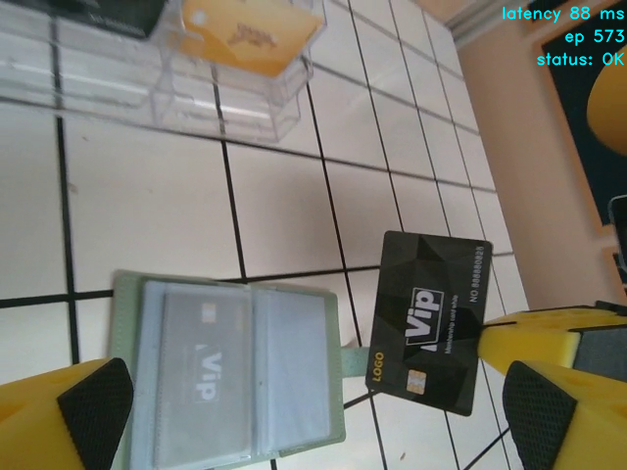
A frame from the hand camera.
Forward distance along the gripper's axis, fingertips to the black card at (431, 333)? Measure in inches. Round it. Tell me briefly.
3 in.

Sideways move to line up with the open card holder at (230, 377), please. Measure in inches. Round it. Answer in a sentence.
My estimate is 2 in to the left.

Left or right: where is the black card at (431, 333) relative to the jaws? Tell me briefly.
Should be right.

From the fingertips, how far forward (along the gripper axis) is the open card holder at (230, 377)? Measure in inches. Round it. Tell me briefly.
Around 4 in to go.

